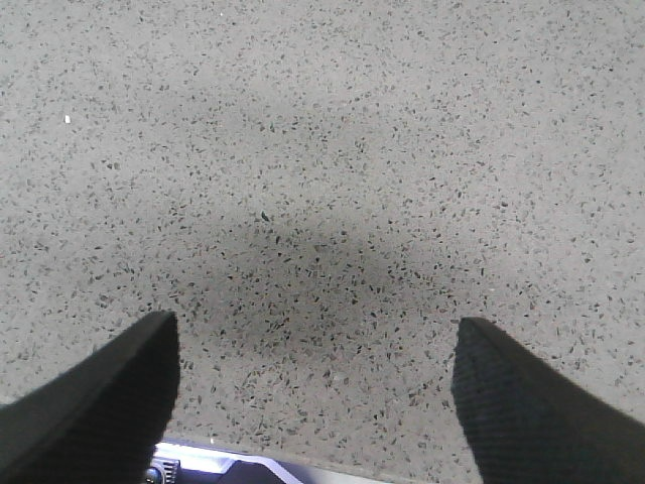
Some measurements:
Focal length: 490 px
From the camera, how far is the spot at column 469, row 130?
Its depth is about 0.260 m.

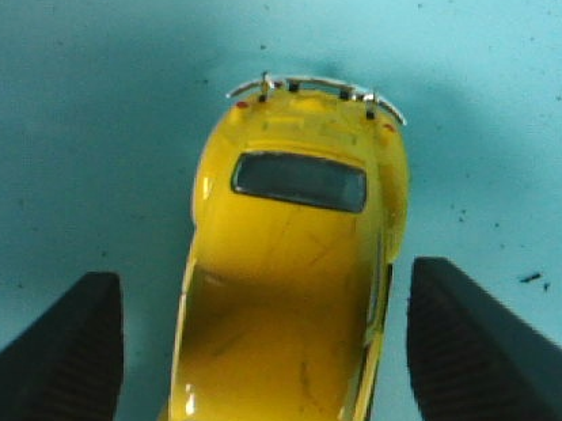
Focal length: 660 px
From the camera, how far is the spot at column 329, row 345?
Its depth is about 0.119 m.

